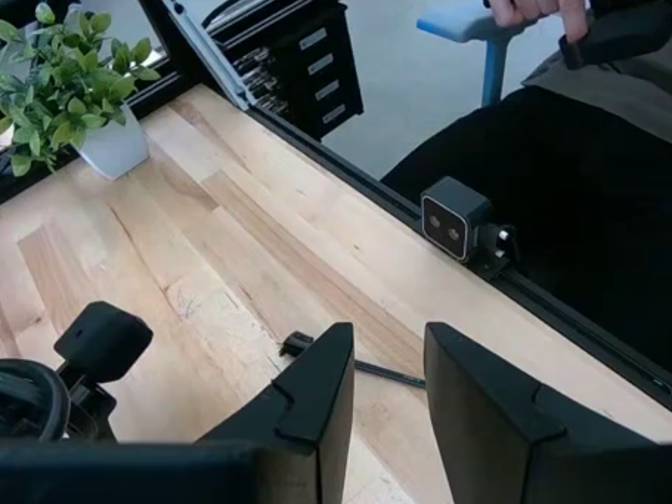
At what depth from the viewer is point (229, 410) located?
0.33m

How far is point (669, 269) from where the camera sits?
1.591ft

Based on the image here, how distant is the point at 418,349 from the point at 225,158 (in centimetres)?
29.7

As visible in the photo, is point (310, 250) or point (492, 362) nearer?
point (492, 362)

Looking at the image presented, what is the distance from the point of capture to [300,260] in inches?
15.48

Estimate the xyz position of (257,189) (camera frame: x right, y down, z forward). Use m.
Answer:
(-0.075, -0.059, 0.461)

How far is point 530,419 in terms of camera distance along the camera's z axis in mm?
63

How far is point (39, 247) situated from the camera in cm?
48.1

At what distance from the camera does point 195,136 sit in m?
0.54

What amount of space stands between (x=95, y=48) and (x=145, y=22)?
0.15 meters

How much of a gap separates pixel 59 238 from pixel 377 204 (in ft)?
1.05

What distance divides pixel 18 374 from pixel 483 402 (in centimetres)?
20.5

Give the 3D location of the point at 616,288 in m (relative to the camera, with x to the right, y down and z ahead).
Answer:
(0.294, 0.039, 0.490)

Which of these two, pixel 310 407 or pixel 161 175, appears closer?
pixel 310 407

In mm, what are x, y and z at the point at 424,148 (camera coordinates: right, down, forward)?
(125, -145, 671)

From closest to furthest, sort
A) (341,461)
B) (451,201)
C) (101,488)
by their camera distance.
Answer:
(101,488) → (341,461) → (451,201)

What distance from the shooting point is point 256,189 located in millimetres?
461

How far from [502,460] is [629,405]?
260 mm

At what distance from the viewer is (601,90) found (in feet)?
1.96

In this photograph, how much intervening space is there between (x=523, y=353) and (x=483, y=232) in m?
0.08

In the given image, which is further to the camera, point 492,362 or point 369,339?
point 369,339

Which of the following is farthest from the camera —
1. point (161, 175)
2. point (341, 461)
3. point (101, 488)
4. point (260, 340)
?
point (161, 175)

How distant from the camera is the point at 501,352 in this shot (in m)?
0.31
